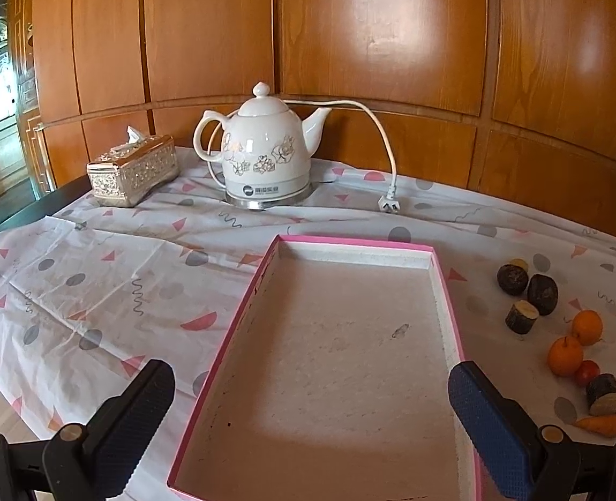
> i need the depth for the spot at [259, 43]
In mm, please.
550 millimeters
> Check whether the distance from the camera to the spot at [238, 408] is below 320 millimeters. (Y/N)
Y
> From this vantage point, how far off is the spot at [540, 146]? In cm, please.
44.4 centimeters
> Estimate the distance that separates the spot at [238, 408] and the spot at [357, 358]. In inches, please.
4.3 inches
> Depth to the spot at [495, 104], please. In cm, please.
44.7 centimeters
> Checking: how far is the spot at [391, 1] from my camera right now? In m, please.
0.423 meters
